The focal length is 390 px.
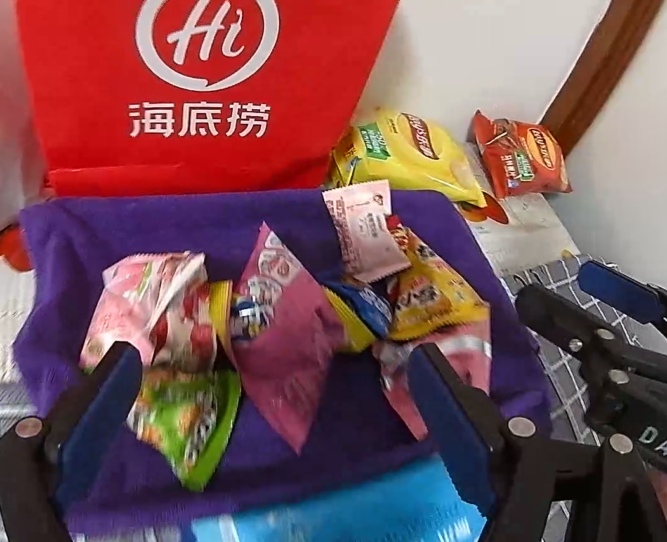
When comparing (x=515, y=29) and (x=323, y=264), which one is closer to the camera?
(x=323, y=264)

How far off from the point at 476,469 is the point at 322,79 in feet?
0.786

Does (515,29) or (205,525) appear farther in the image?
(515,29)

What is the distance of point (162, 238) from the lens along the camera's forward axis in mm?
255

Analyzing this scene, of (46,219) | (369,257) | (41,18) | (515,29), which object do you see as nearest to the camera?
(41,18)

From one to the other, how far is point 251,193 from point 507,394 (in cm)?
24.7

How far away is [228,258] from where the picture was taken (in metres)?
0.278

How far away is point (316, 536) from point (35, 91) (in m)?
0.287

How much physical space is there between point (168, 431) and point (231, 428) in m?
0.043

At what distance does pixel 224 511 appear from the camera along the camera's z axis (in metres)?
0.161

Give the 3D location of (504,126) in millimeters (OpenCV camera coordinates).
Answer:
(241, -190, 474)

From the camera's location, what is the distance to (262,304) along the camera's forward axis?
0.207m

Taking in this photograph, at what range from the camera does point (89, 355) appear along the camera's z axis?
18.1cm

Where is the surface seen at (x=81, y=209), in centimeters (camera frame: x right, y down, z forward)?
(-17.1, -4.1, 22.4)

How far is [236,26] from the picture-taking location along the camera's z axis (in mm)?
187

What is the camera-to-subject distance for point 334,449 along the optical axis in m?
0.225

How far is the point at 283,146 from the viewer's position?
277 millimetres
